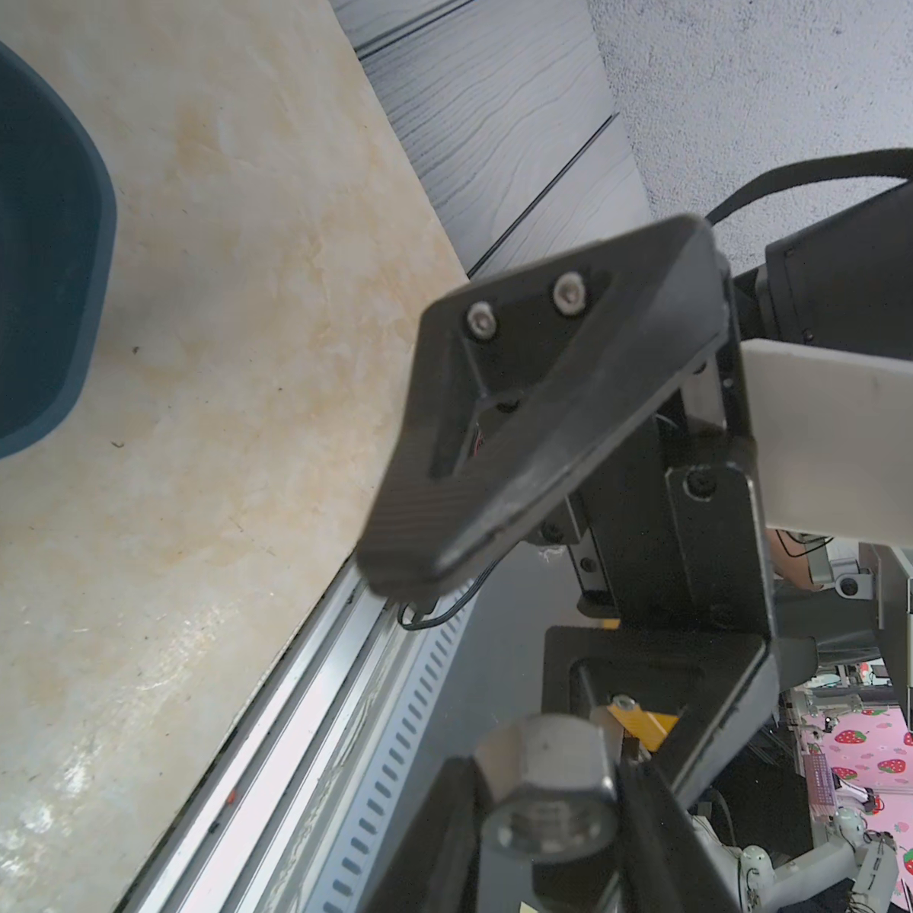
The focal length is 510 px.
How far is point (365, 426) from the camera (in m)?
0.415
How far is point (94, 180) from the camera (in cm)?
21.2
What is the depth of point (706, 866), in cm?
6.6
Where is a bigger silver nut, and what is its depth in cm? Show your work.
Pixel: (543, 762)
Endpoints: (491, 794), (613, 781)
Apparent size = sqrt((613 - 491)^2 + (794 - 781)^2) = 123 px
Real size: about 1.9 cm
Distance from the camera = focal length * real size / apparent size = 510 * 1.9 / 123 = 7.9 cm
